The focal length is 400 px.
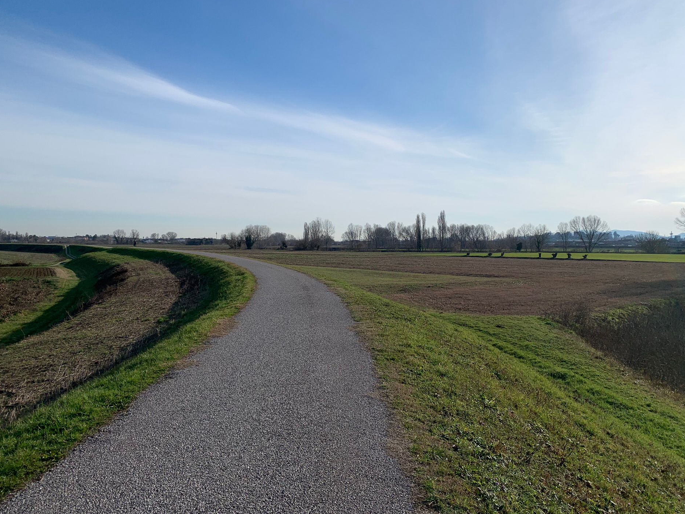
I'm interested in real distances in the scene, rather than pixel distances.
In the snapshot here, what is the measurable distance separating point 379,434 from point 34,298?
98.8ft

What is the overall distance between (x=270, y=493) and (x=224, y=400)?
2.55 metres

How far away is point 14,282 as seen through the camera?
103 ft

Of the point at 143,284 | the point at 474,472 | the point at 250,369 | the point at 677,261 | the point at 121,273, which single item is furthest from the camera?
the point at 677,261

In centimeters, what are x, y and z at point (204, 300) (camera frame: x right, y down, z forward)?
(-632, 204, 1829)

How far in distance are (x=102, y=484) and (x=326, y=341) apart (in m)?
6.32

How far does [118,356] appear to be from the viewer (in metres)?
10.2

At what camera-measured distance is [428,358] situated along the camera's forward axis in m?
9.52

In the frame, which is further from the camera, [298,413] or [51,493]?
[298,413]

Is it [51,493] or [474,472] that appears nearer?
[51,493]

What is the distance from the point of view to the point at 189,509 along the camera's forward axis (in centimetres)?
360

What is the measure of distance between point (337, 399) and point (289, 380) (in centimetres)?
115

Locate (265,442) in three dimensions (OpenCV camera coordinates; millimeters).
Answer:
(-938, 2286, 4842)

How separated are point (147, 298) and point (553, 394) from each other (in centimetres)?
1815

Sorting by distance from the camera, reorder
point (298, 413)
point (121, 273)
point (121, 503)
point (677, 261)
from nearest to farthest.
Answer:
point (121, 503) < point (298, 413) < point (121, 273) < point (677, 261)

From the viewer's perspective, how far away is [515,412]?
7.38 metres

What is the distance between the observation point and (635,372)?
14680mm

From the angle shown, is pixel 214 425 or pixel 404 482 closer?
pixel 404 482

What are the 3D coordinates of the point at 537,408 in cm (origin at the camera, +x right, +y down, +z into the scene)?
(402, 314, 813)

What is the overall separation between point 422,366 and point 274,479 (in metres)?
5.26

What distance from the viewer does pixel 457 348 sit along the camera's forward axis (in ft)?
38.8

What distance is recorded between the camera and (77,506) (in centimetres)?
359

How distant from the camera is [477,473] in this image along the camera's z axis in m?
4.64
